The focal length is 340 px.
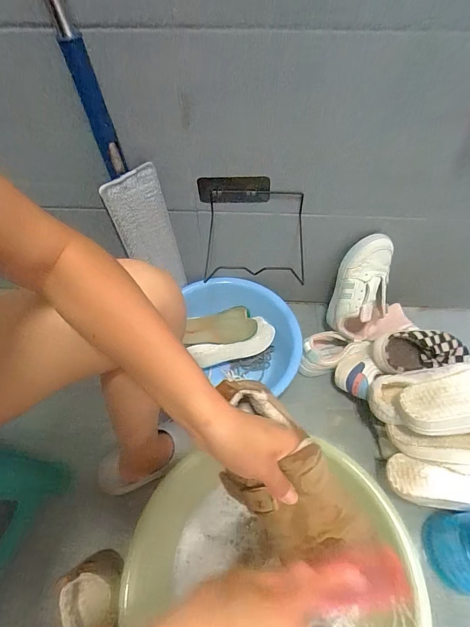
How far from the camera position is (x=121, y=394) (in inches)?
18.15

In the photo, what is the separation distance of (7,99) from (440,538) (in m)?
0.988

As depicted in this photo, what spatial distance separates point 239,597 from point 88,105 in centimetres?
60.6

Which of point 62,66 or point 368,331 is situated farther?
point 368,331

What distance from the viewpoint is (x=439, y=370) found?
64.6 centimetres

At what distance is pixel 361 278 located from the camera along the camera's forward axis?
2.299 ft

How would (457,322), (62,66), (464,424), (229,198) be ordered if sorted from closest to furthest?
(62,66)
(464,424)
(229,198)
(457,322)

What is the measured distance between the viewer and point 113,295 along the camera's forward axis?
1.018ft

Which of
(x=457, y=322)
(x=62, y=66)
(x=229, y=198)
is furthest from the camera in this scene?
(x=457, y=322)

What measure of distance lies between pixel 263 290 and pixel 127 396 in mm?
435

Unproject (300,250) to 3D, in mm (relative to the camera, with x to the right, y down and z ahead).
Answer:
(145, -138, 745)

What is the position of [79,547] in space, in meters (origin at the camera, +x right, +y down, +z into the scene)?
(-0.286, 0.433, 0.624)

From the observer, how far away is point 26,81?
19.71 inches

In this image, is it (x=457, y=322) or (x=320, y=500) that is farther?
(x=457, y=322)

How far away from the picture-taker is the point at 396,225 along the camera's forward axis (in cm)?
69.2

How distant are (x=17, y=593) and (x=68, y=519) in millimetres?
120

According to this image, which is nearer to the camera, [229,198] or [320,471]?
[320,471]

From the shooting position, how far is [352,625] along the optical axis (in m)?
0.530

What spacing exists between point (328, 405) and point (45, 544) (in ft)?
2.032

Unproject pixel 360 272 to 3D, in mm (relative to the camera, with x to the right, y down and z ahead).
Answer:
(261, -84, 700)

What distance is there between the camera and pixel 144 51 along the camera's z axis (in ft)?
1.559

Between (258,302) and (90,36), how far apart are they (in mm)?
562

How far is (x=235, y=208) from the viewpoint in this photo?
670mm
